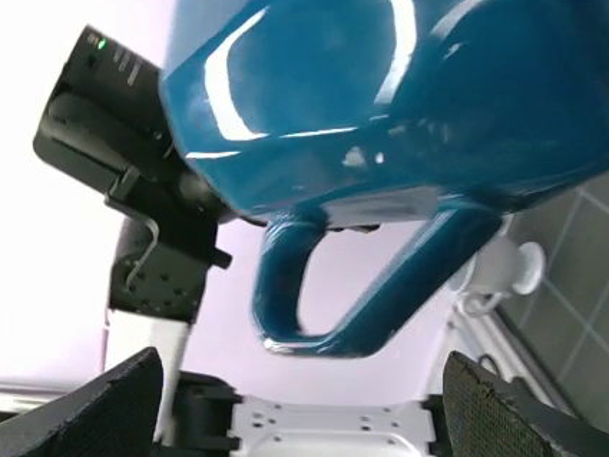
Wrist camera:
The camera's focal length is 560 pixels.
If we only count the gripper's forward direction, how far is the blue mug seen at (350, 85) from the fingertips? It's 0.6 centimeters.
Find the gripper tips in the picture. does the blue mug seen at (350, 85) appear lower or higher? The blue mug seen at (350, 85) is higher in the picture.
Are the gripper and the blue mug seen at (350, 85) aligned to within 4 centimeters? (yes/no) no
